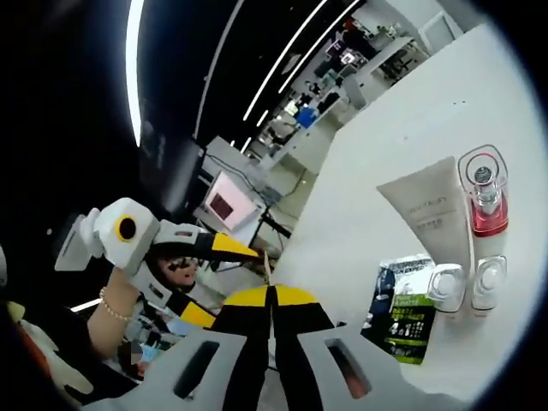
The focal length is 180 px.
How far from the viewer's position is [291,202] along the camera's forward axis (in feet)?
11.961

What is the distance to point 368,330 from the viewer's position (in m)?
0.195

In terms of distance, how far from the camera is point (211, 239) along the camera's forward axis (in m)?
0.184

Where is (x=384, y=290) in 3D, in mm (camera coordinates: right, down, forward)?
(177, 129, 220)

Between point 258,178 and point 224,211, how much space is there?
334.9cm

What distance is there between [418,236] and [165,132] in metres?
0.738

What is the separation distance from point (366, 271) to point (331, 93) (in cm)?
255.2

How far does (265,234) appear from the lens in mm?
2257

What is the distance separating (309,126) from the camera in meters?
2.618

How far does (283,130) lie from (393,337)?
4909mm

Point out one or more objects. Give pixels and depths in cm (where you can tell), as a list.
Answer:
- dark green sachet (402, 308): 17.1 cm
- white tube (432, 205)

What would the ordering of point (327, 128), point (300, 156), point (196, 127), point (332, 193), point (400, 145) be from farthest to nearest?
point (196, 127) → point (300, 156) → point (327, 128) → point (332, 193) → point (400, 145)

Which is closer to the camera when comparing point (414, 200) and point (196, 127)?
point (414, 200)

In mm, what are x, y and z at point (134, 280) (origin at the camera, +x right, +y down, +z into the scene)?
(-154, 83, 150)

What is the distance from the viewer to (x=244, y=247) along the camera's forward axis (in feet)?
0.590

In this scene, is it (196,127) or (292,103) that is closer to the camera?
(196,127)

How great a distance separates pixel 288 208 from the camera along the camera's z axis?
3560 mm

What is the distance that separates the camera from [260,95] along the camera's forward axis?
4.786 m
